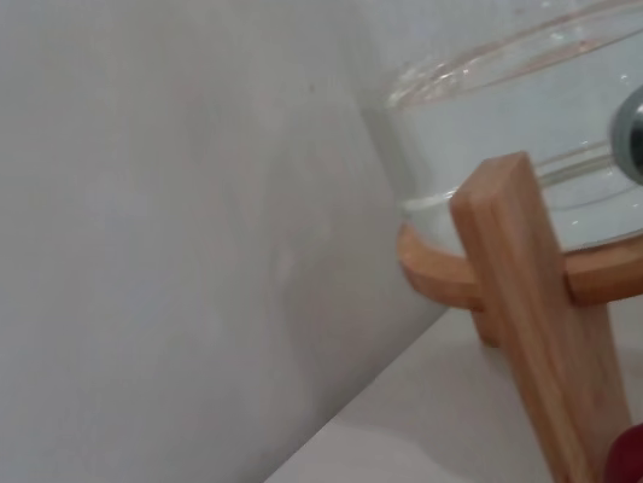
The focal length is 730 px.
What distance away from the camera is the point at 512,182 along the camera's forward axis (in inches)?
8.16

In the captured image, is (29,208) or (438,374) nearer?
(29,208)

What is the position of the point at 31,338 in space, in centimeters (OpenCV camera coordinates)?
(-11.6, 3.9, 29.7)

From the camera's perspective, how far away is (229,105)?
362 mm

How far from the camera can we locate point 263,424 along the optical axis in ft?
1.244

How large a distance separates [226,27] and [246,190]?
79mm

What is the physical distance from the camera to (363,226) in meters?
0.428

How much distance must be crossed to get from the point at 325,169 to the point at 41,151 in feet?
0.516

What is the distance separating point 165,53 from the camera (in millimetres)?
337

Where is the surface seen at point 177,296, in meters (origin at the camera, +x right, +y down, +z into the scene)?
(-0.067, 0.026, 0.345)

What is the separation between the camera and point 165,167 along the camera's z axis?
338mm

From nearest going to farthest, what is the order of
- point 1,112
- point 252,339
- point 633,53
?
point 633,53
point 1,112
point 252,339

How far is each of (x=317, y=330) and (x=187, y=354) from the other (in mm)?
83

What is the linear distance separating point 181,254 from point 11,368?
0.089m

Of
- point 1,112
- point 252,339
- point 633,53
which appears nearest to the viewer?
point 633,53

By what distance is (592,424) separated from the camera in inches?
9.00

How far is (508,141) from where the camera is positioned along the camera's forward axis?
0.762 ft

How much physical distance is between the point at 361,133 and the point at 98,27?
164mm

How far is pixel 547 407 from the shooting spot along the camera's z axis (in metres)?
0.217

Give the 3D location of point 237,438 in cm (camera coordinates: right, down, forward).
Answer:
(-4.2, 9.9, 36.8)

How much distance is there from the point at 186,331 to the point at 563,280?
187 mm

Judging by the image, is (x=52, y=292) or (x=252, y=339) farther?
(x=252, y=339)

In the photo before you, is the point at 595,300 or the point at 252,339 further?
the point at 252,339
